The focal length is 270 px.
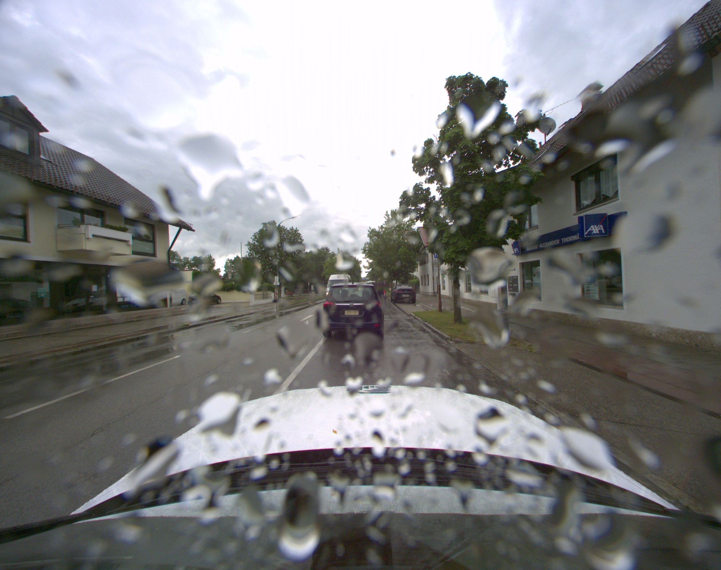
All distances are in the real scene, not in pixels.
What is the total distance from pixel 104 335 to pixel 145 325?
9.04 ft

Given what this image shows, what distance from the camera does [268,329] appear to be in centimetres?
980

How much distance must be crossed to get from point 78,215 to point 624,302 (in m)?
22.9

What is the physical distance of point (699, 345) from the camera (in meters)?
5.42

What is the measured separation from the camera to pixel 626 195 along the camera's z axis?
6926mm

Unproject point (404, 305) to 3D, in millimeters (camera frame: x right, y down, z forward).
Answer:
(2962, 1666, 20625)

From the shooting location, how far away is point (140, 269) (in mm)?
16808

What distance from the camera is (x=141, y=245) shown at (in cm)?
1725

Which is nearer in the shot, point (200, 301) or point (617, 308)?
point (617, 308)

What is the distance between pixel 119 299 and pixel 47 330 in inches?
196

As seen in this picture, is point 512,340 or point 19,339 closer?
point 512,340

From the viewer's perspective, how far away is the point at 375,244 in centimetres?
3455

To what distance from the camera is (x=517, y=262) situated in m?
12.5

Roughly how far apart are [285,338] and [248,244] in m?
33.7

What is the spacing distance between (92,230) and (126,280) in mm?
7693

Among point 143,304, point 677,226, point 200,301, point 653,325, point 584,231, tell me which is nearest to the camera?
point 677,226

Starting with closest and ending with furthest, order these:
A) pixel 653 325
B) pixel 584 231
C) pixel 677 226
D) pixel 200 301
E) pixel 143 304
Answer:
1. pixel 677 226
2. pixel 653 325
3. pixel 584 231
4. pixel 143 304
5. pixel 200 301

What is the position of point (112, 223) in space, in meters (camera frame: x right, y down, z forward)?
(-14.16, -3.33, 15.12)

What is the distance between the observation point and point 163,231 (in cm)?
1887

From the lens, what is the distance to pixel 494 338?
7.07 meters

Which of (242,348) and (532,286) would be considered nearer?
(242,348)

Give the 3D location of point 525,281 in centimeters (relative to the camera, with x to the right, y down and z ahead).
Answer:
(728, -9, 1226)

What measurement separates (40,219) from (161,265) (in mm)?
6755
